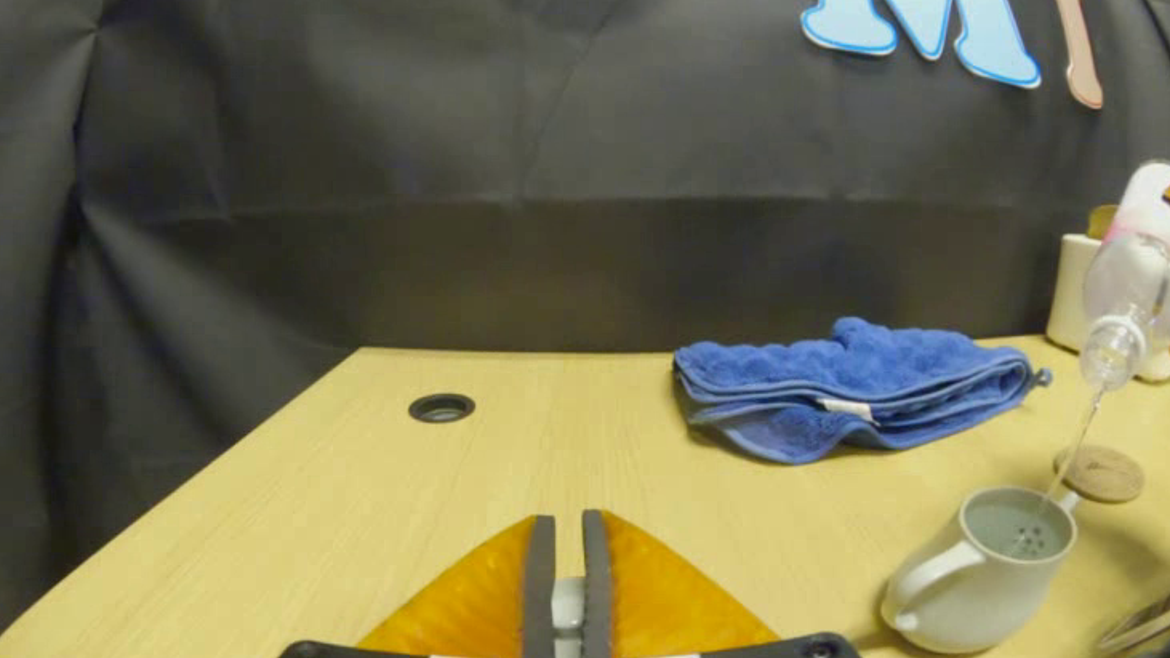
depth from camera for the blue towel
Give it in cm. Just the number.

36.2

